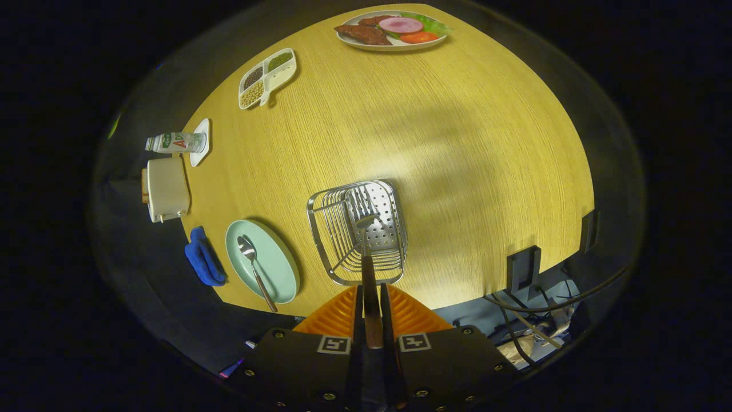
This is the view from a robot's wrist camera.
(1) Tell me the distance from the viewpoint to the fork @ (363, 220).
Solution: Approximately 0.234m.
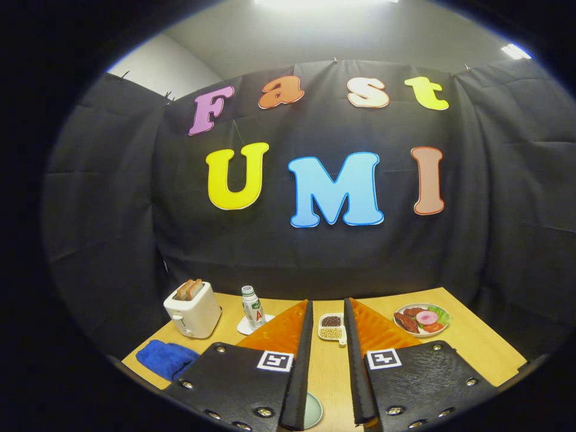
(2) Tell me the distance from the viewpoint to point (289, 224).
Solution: Approximately 0.677m.
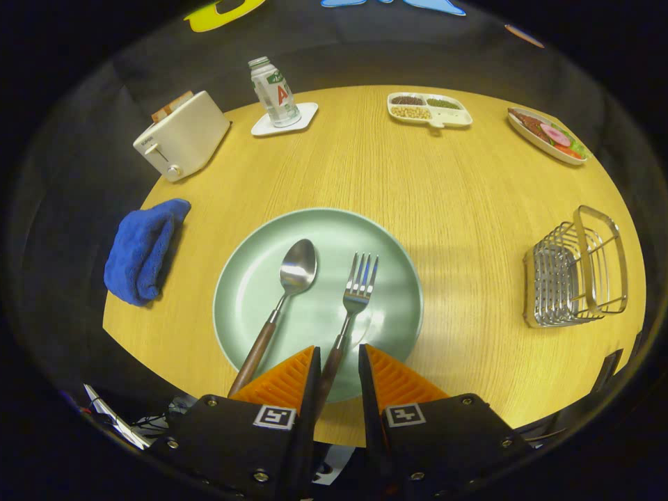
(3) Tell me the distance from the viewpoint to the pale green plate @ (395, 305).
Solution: Approximately 0.179m.
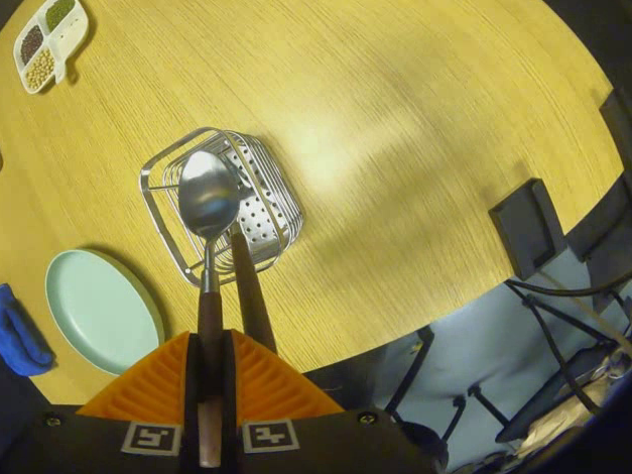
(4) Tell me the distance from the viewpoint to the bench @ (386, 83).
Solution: Approximately 0.239m.
